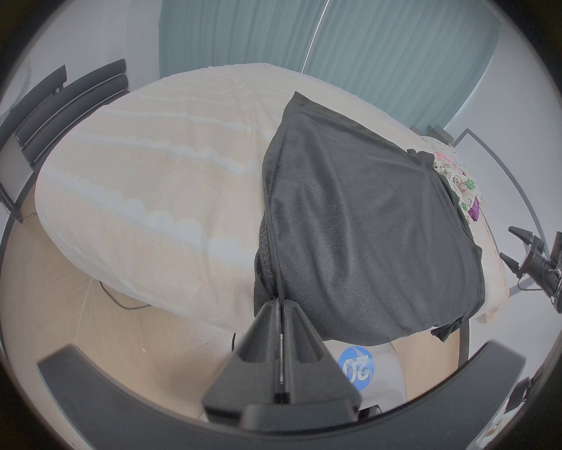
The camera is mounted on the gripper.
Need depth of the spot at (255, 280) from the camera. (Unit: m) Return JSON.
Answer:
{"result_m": 0.098}
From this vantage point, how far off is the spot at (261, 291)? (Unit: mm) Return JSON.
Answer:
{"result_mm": 98}
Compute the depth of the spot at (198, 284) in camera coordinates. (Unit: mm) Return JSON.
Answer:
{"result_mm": 90}
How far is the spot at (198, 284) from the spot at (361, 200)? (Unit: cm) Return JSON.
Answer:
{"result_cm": 17.0}
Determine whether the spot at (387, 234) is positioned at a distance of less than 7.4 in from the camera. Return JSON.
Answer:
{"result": true}
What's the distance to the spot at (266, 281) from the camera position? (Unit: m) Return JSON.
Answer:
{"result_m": 0.099}
